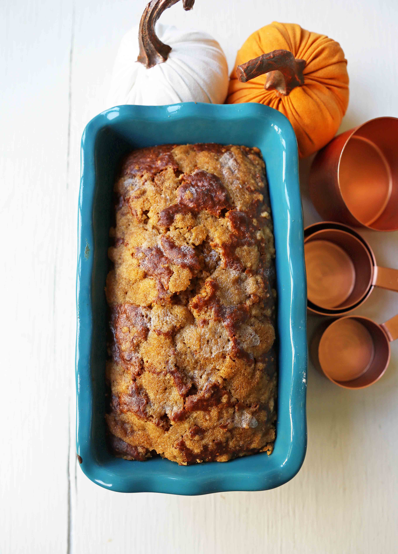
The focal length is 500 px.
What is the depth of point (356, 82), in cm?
42.7
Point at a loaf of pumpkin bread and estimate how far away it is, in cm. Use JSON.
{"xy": [192, 305], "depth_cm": 31.7}
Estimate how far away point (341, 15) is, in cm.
43.1
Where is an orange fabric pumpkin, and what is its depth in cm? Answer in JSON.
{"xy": [306, 98], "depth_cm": 35.3}
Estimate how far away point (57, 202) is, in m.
0.41
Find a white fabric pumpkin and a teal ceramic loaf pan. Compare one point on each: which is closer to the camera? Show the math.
White fabric pumpkin: pixel (173, 74), depth: about 34.8 cm
Teal ceramic loaf pan: pixel (92, 296), depth: about 31.5 cm
Depths: 31.5 < 34.8
Closer to the camera: teal ceramic loaf pan
